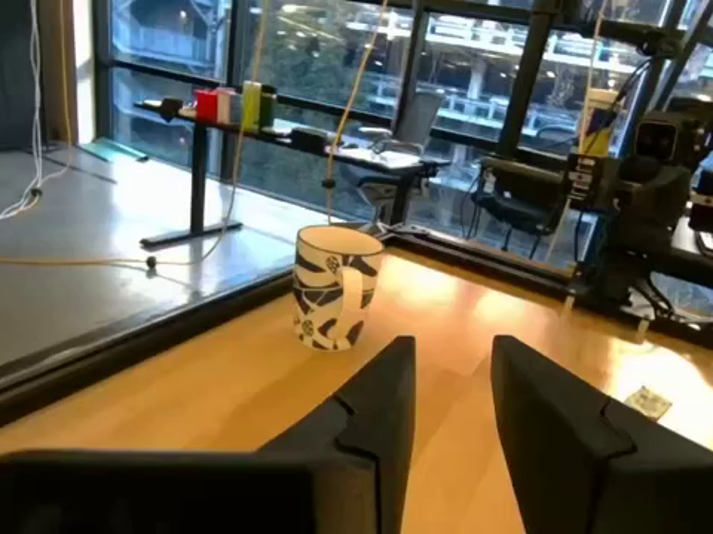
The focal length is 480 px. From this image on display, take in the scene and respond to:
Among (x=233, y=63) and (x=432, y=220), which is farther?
(x=233, y=63)

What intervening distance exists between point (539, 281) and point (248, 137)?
1956 mm

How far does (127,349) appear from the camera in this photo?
41.8 cm

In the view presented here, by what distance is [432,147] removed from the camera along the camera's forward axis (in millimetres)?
3593

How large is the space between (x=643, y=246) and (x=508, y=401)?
682mm

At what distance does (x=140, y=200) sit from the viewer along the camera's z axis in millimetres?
3750

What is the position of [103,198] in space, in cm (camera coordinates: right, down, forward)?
(-182.3, -50.0, 363.9)

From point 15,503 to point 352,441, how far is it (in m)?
0.03

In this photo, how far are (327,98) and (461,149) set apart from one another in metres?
1.13

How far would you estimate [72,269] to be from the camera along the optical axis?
2538 millimetres

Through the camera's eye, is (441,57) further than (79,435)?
Yes

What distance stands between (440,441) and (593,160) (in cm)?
39.2

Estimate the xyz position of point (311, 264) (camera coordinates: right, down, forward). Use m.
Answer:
(-0.041, -0.002, 0.453)

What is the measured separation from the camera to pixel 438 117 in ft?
11.62

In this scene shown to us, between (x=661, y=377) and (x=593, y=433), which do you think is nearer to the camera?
(x=593, y=433)

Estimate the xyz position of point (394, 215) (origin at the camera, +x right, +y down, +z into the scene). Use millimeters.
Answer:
(213, -280, 2632)

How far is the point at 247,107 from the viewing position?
244.9 cm

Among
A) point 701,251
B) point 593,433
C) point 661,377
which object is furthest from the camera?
point 701,251

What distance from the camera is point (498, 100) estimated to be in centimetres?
334.6

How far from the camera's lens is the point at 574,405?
0.07m

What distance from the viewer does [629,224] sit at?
653 millimetres

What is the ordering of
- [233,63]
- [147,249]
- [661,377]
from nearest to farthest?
[661,377] < [147,249] < [233,63]

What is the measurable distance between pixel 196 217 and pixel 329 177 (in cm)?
122.0
